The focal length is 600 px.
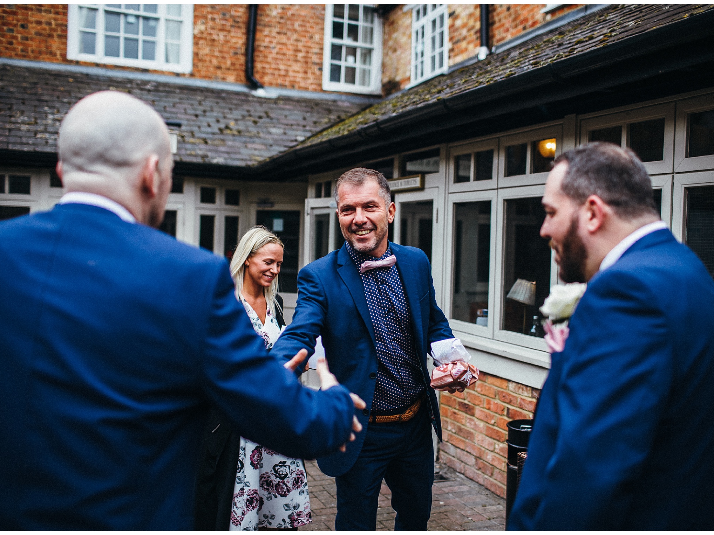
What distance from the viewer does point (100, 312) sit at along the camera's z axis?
53.3 inches

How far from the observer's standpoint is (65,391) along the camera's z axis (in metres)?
1.36

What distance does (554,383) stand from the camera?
5.14ft

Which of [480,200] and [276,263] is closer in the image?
[276,263]

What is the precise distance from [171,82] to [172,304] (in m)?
9.92

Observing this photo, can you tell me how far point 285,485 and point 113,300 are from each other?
283 centimetres

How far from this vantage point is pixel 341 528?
3029mm

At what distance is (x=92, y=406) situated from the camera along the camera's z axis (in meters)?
1.37

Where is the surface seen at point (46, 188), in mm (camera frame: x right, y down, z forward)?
(-4611, -1168, 8992)

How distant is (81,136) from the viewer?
1.41 metres

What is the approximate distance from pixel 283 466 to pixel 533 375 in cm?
207

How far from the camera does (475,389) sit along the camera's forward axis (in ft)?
17.7

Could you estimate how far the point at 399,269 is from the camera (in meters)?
3.20

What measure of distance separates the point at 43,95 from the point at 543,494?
976 cm

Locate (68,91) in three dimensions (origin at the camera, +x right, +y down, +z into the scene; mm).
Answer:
(-4457, -2726, 9347)

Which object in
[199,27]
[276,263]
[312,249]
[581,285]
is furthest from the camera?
[199,27]

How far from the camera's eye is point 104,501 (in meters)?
1.39

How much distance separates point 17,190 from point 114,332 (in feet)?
28.9

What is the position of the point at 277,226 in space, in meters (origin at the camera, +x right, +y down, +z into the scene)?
(-1.29, -0.67, 9.76)

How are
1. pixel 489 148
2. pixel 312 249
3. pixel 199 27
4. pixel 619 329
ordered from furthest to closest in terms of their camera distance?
pixel 199 27
pixel 312 249
pixel 489 148
pixel 619 329

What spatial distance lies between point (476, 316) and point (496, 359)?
2.01ft

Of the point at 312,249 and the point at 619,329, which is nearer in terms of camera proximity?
the point at 619,329

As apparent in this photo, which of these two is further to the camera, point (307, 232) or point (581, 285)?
point (307, 232)
